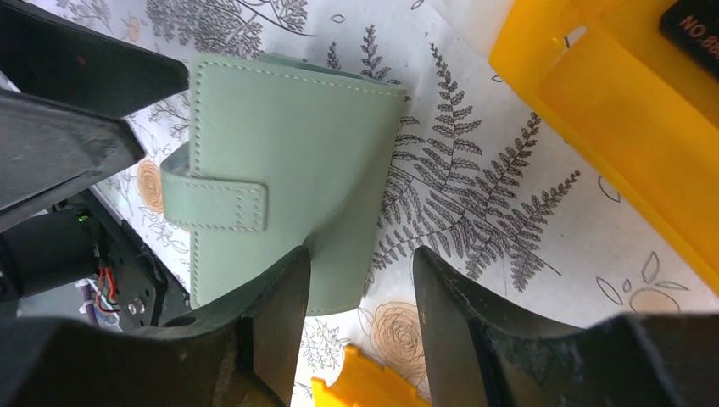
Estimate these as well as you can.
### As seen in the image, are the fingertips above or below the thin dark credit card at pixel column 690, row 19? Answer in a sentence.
The fingertips appear below the thin dark credit card at pixel column 690, row 19 in the image.

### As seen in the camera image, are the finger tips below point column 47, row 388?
No.

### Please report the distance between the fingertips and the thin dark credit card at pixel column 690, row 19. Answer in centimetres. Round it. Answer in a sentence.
The distance from the fingertips to the thin dark credit card at pixel column 690, row 19 is 12 cm.

